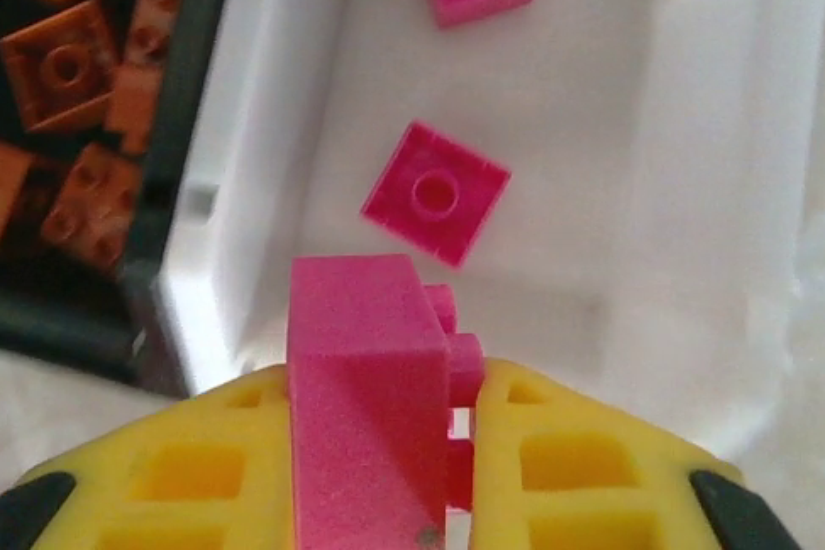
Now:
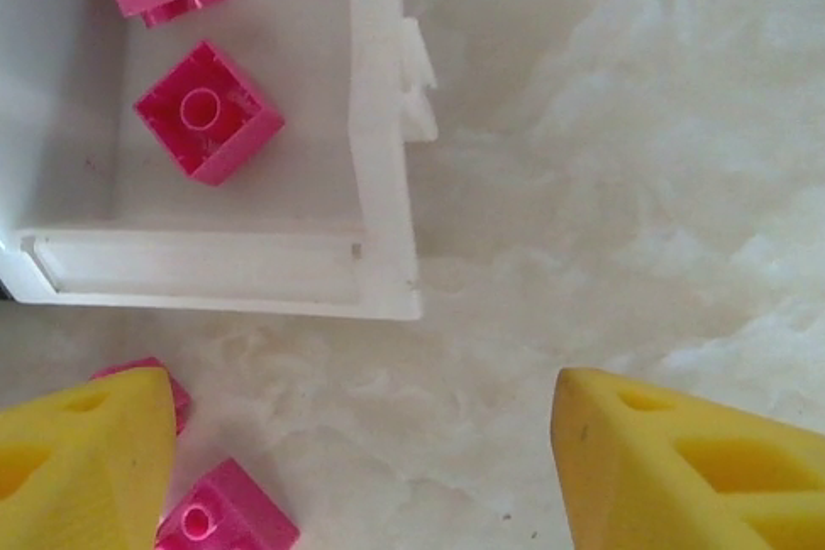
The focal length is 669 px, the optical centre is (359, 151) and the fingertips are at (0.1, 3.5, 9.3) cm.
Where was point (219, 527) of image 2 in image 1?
out of view
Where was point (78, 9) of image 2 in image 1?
[308, 90]
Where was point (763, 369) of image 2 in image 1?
out of view
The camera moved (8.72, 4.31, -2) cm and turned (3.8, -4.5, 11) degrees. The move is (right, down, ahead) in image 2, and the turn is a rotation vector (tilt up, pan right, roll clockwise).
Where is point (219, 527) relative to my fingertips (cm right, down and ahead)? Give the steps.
Match in image 1: out of view, so can't triangulate
Depth ~ 18.2 cm
Right of the camera ~ -3.8 cm
Down from the camera ~ 10.4 cm
From the fingertips = (right, down, depth) - fingertips = (-3.8, 10.4, 18.2) - (0.1, 3.5, 9.3) = (-3.9, 6.9, 8.9) cm
Would closing now pinch that exact spot? no
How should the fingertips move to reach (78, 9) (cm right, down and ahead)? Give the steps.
Match in image 1: (308, 90)
Lens distortion: small
Corrected for the turn = (308, 90) rotated by (-3.8, 4.5, -11) degrees = (354, 140)
Shift in x = 354 - 78 = 276 px
Pixels from centre = 354 - 359 = -5 px
Depth = (focal length * move right - pixels from centre * move ahead) / shift = (669 * 8.72 - (-5) * (-2)) / 276 = (5833.68 - 10) / 276 = 5823.68 / 276 = 21.1 cm
Right of the camera = (x - centre x) * depth / focal length = (78 - 359) * 21.1 / 669 = -8.9 cm
Down from the camera = (y - centre y) * depth / focal length = (9 - 151) * 21.1 / 669 = -4.5 cm
From the fingertips = (right, down, depth) - fingertips = (-8.9, -4.5, 21.1) - (0.1, 3.5, 9.3) = (-9.0, -8.0, 11.8) cm
Would closing now pinch that exact spot? no
